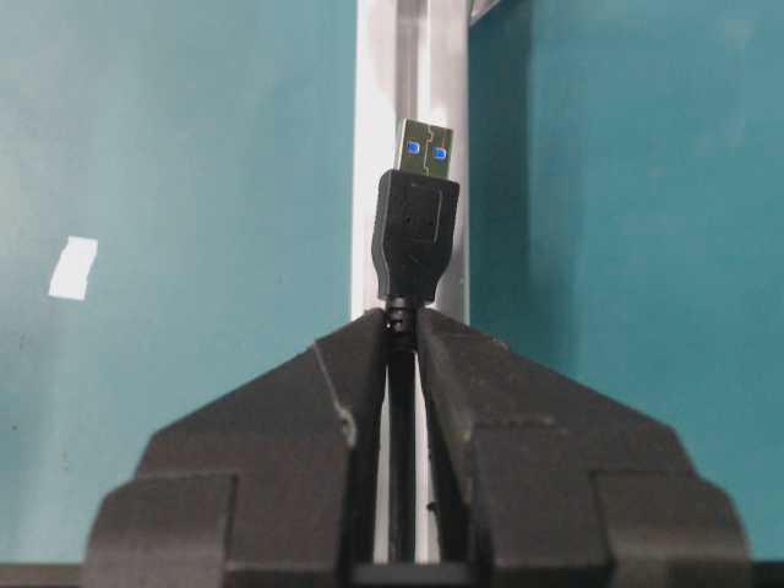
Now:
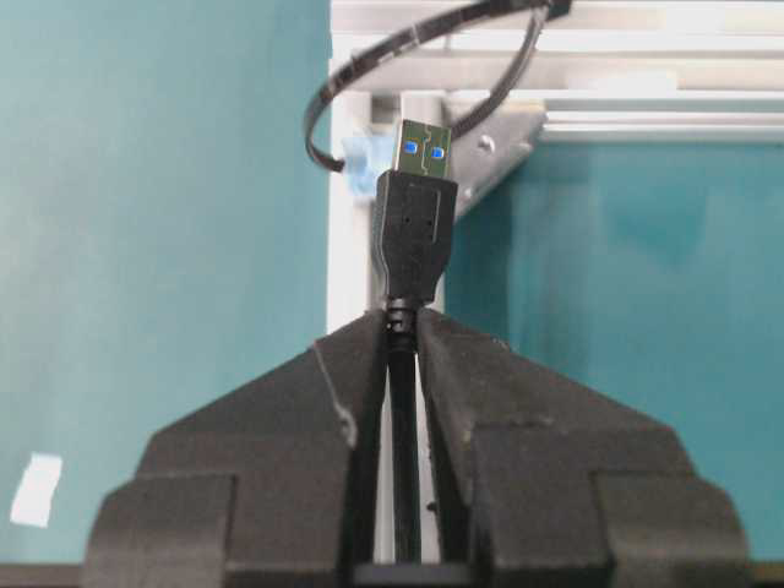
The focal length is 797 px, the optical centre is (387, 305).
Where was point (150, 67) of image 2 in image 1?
out of view
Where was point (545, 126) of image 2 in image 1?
out of view
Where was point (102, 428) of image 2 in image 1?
[135, 212]
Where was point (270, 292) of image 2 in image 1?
[293, 92]
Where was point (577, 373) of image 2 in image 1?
[583, 168]
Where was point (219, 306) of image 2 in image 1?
[246, 105]
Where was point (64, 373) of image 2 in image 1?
[99, 163]
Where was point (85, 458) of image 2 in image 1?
[120, 240]
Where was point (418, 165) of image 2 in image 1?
moved
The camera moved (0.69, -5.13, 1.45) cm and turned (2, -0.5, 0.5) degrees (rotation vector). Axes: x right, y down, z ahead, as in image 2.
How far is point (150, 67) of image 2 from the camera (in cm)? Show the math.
Same point in image 1: out of view, so can't triangulate
Depth ≈ 24.4 cm
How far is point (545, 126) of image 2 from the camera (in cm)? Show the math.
Same point in image 1: out of view, so can't triangulate
Depth ≈ 22.3 cm
